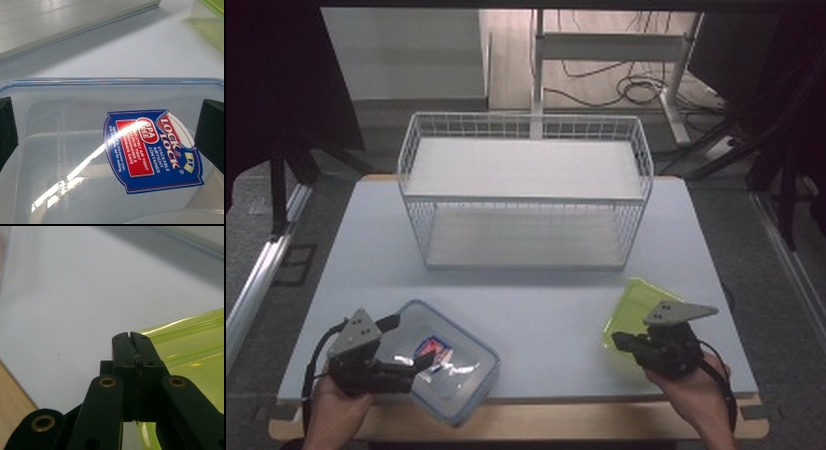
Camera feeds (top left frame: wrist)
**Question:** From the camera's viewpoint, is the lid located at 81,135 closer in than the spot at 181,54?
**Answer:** Yes.

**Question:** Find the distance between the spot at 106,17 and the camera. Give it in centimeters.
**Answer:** 33.6

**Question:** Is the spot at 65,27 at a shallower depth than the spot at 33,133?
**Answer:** No.

